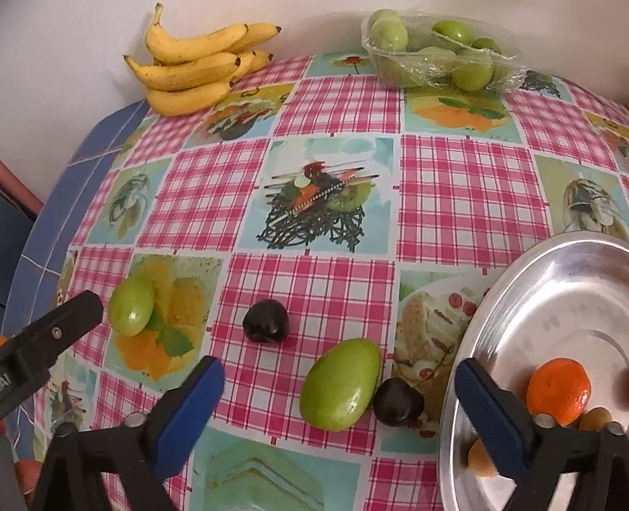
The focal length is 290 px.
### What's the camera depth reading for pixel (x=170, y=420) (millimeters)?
68

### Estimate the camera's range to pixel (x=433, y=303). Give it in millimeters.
166

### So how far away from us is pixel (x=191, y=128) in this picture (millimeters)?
325

